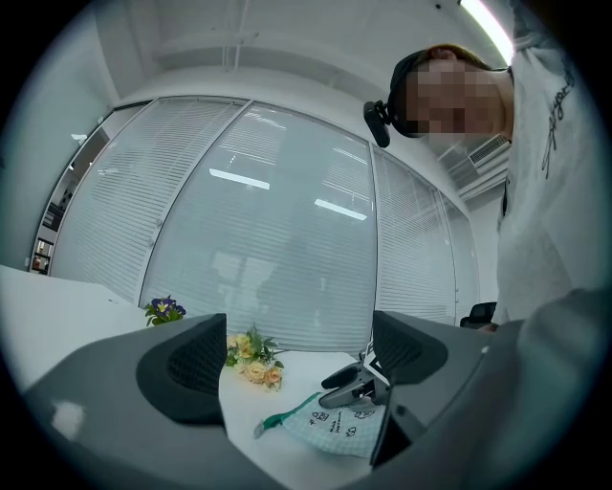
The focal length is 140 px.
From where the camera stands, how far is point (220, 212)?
590mm

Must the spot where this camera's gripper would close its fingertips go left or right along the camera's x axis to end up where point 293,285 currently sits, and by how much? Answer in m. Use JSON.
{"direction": "left", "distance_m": 0.064}

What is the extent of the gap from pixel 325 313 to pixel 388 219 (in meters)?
0.71

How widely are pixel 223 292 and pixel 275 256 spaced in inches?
10.34

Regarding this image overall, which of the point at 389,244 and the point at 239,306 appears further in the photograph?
the point at 389,244

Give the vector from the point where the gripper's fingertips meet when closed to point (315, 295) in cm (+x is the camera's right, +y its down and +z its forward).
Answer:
(3.1, 17.3, 50.6)

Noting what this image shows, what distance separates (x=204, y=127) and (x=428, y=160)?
8.456 ft

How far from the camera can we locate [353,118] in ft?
3.81

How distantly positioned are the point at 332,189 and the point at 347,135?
0.69m

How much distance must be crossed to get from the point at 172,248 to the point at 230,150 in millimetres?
604

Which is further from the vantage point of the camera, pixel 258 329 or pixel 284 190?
pixel 284 190

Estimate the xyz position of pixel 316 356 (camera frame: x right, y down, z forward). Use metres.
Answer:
(0.042, 0.444, 0.483)

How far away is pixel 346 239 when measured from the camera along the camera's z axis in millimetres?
735

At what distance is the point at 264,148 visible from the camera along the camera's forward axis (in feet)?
2.47

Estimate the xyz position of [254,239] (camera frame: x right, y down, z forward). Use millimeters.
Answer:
(-224, -19, 608)

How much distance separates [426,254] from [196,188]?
154.6cm

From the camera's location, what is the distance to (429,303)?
80.5 cm

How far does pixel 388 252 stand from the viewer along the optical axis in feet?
2.61

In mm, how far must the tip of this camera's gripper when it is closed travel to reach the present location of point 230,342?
329

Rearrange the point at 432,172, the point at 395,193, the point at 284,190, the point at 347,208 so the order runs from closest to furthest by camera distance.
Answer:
the point at 284,190 < the point at 347,208 < the point at 395,193 < the point at 432,172

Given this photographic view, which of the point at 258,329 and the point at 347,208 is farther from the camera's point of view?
the point at 347,208

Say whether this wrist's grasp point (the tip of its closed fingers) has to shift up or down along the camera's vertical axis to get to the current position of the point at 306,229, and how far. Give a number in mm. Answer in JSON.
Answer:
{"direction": "up", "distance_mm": 125}

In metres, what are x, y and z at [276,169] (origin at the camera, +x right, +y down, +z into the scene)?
(-0.161, -0.408, 0.734)

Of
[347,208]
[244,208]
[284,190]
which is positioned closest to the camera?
[244,208]

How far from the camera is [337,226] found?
0.74 meters

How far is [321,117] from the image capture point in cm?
99.0

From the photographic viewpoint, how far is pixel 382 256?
2.542 feet
